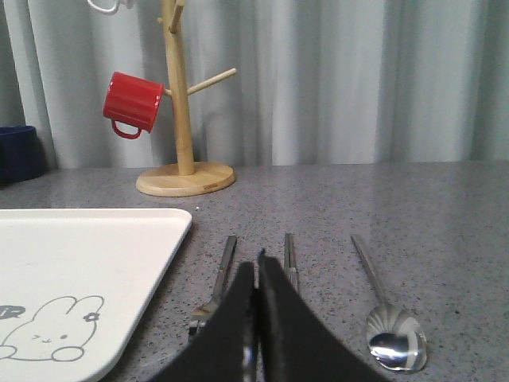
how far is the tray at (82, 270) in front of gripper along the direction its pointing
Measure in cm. 20.5 centimetres.
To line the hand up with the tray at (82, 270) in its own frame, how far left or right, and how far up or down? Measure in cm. Left: 15.7 centimetres and down: 12.9 centimetres.
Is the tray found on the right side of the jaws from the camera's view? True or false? False.
